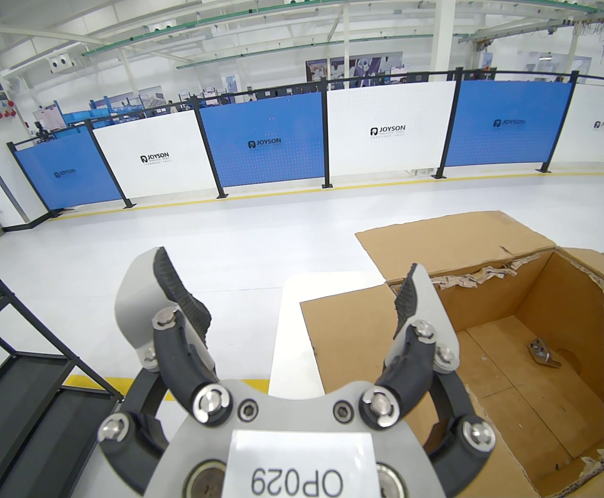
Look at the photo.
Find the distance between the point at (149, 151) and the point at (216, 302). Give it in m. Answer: 2.45
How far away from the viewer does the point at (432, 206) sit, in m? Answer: 2.29
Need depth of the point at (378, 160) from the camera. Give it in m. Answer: 2.74
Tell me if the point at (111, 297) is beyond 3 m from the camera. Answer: No
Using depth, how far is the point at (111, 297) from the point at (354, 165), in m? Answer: 2.81
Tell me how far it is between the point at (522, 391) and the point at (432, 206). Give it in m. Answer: 2.38
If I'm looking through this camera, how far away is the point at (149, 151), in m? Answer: 2.76
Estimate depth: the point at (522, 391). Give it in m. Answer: 0.30
